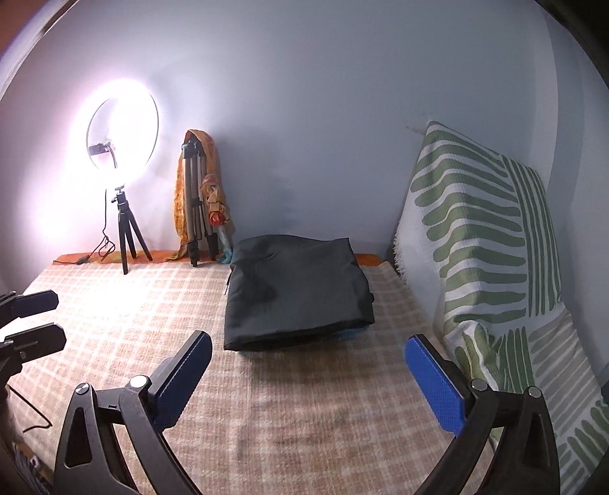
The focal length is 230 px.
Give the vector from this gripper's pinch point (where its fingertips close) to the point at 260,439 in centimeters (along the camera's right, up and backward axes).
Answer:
(-5.3, -16.1, -7.2)

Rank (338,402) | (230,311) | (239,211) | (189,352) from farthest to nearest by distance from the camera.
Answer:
(239,211)
(230,311)
(338,402)
(189,352)

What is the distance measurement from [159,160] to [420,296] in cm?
70.3

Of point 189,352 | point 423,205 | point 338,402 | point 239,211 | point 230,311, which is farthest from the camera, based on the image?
point 239,211

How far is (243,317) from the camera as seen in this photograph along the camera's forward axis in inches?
12.52

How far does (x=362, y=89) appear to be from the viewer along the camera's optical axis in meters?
0.44

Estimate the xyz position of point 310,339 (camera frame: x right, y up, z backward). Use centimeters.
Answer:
(0.5, -12.0, -34.6)

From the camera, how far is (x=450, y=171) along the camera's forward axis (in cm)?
42.9

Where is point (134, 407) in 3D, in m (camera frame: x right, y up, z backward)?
(-0.052, -0.044, -0.045)

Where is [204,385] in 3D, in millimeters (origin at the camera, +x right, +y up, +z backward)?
(-134, -162, -253)

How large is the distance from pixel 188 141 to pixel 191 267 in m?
0.29

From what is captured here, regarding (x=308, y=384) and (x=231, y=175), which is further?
(x=231, y=175)

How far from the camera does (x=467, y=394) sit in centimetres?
5.5

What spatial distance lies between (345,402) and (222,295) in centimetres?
29.3

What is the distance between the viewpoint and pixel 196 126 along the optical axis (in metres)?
0.45

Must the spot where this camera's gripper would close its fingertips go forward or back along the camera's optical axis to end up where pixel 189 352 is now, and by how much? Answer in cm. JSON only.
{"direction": "back", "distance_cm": 4.7}

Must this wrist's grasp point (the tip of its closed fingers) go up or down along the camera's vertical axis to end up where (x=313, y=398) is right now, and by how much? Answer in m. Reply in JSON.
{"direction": "down", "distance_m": 0.137}

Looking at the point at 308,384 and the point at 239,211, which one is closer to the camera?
the point at 308,384

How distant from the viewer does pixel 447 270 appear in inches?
16.58

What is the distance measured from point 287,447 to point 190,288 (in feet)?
1.15

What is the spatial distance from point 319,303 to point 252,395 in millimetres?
159

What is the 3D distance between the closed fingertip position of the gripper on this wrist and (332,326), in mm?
188

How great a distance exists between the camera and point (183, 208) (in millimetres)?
508

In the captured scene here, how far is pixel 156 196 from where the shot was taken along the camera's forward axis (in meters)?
0.52

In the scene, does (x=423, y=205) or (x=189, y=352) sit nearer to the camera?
(x=189, y=352)

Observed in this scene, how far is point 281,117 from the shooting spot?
0.46 metres

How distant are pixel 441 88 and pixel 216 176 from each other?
62.9 centimetres
